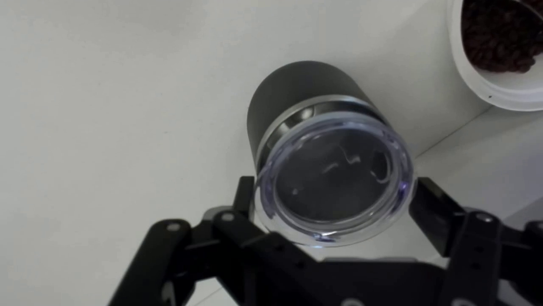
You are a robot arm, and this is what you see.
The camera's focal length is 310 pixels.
1. What is the distance between the camera and the spot at pixel (372, 194)? [centimeters] A rough figure will do. Reply in plain English.
The distance between the lens and the spot at pixel (372, 194) is 17cm.
2. please estimate depth for the spot at pixel (334, 182)
[centimeters] A rough figure will do. Reply in plain English.
The spot at pixel (334, 182) has a depth from the camera of 17cm.
3. Tell me the distance from the viewpoint to the spot at pixel (303, 174). [centimeters] A rough figure will do. Reply in plain English.
The z-distance from the camera to the spot at pixel (303, 174) is 16cm.
